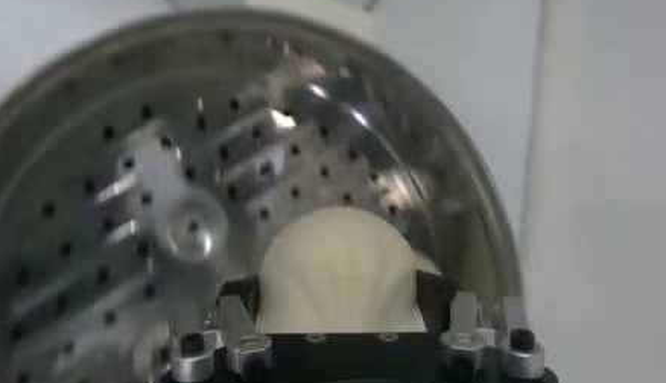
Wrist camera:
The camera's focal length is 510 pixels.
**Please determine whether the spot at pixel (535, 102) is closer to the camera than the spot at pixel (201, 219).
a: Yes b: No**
b

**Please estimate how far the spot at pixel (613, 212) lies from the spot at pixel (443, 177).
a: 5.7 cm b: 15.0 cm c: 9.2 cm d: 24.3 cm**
d

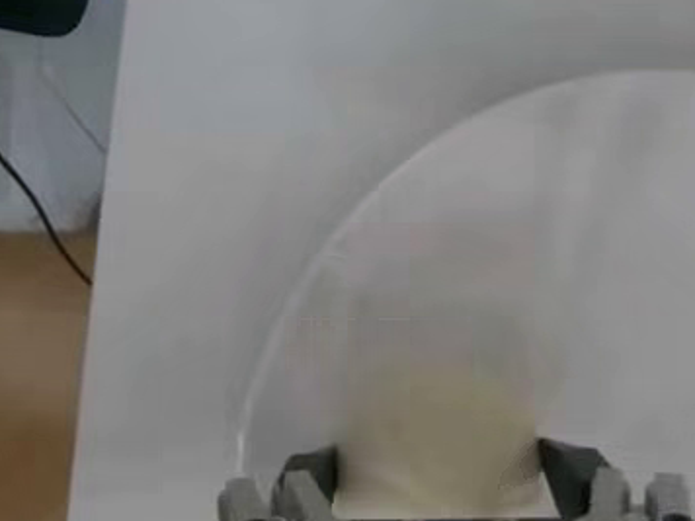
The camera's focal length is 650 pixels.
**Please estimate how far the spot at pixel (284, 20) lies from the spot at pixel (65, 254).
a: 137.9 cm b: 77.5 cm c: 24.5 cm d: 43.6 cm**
b

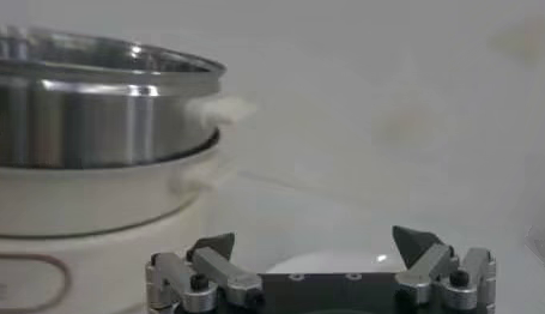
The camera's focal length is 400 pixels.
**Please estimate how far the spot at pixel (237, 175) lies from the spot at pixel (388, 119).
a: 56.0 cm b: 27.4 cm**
b

